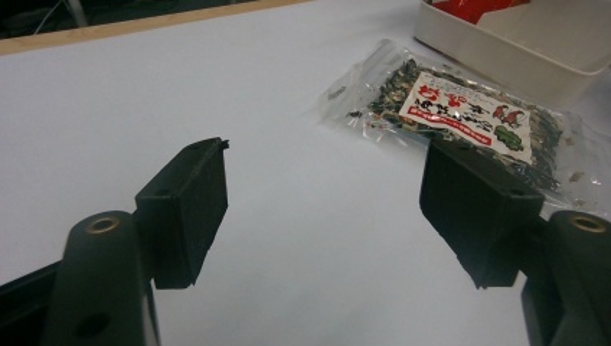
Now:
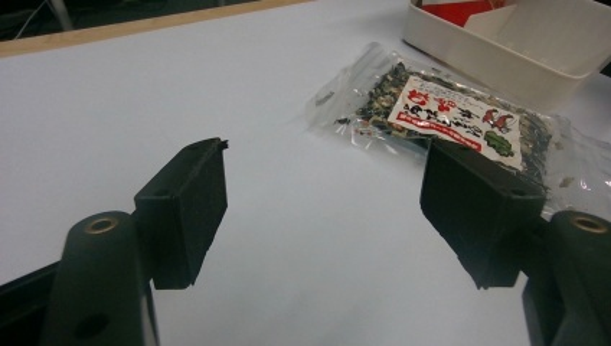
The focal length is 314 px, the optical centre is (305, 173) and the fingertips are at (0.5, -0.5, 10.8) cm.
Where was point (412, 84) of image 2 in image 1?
[423, 80]
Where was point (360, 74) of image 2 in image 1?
[372, 69]
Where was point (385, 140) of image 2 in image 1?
[396, 133]
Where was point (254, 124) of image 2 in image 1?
[265, 118]
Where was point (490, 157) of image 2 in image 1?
[500, 151]
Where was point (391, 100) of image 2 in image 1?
[402, 95]
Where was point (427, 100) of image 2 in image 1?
[438, 95]
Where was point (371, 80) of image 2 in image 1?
[382, 75]
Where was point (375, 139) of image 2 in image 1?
[386, 131]
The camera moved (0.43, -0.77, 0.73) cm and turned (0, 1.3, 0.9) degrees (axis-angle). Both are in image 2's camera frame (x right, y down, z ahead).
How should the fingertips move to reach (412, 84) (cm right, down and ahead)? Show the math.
Match in image 1: (423, 80)
Lens distortion: small
With the camera's turn undone = (423, 80) rotated by (0, -1.3, -0.9) degrees = (413, 79)
Disparity in y = 79 - 84 = -5 px, too small to triangulate
Depth ≈ 33.5 cm
Right of the camera = (x - centre x) × depth / focal length = (412 - 305) × 33.5 / 314 = 11.4 cm
Down from the camera = (y - centre y) × depth / focal length = (84 - 173) × 33.5 / 314 = -9.5 cm
Offset = (right, down, depth) - fingertips = (11.4, -9.5, 33.5) - (0.5, -0.5, 10.8) = (10.9, -9.0, 22.7) cm
Between the fingers? no
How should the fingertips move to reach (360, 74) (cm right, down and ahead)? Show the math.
Match in image 1: (372, 69)
Lens distortion: small
With the camera's turn undone = (372, 69) rotated by (0, -1.3, -0.9) degrees = (363, 68)
Disparity in y = 68 - 74 = -6 px, too small to triangulate
Depth ≈ 33.9 cm
Right of the camera = (x - centre x) × depth / focal length = (360 - 305) × 33.9 / 314 = 5.9 cm
Down from the camera = (y - centre y) × depth / focal length = (74 - 173) × 33.9 / 314 = -10.7 cm
Offset = (right, down, depth) - fingertips = (5.9, -10.7, 33.9) - (0.5, -0.5, 10.8) = (5.4, -10.2, 23.1) cm
Between the fingers? no
